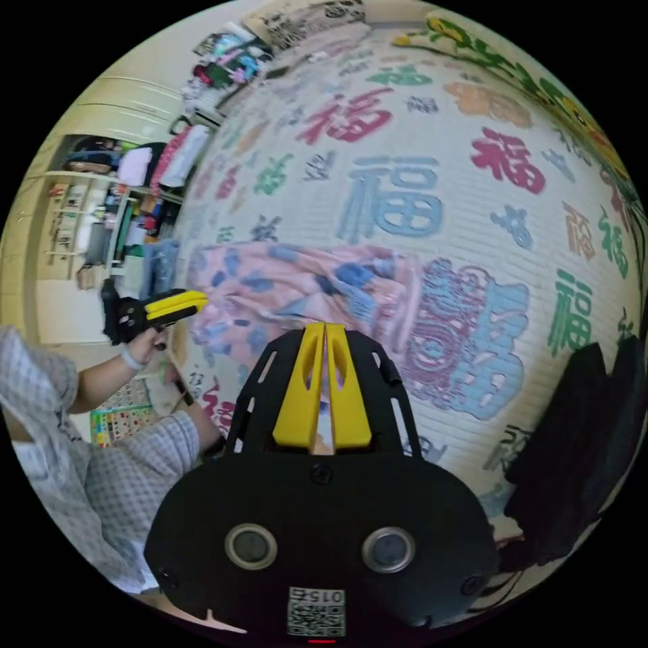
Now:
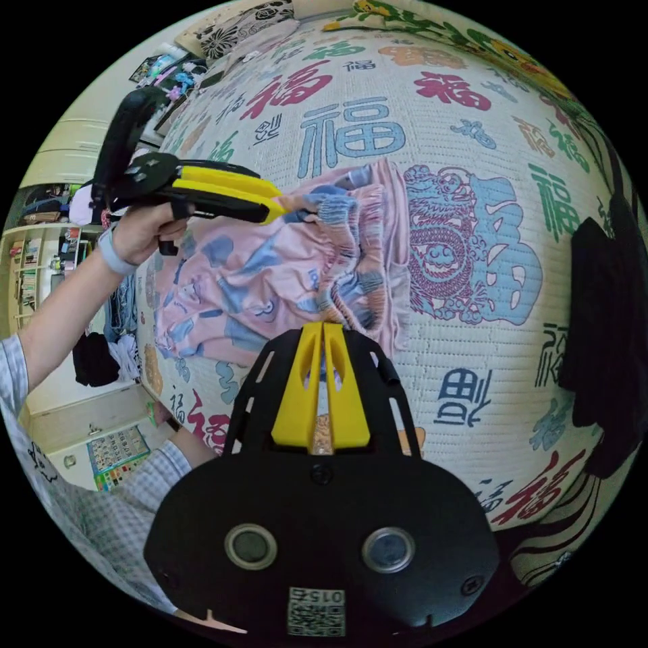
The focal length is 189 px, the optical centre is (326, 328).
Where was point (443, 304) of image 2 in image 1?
[421, 387]
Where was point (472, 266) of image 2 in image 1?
[456, 365]
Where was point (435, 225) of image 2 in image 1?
[437, 323]
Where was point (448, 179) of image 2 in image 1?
[465, 280]
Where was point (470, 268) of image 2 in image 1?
[454, 366]
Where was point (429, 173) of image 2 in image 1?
[449, 270]
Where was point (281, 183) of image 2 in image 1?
[321, 236]
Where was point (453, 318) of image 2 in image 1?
[427, 399]
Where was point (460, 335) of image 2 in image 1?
[427, 413]
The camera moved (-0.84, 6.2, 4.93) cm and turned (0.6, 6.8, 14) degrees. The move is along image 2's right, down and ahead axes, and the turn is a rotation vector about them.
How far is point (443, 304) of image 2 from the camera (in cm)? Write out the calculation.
In image 1: (421, 387)
Lens distortion: too large to triangulate
Estimated depth ≈ 14.4 cm
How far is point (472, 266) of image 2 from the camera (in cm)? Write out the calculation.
In image 1: (456, 365)
Lens distortion: too large to triangulate
Estimated depth ≈ 13.0 cm
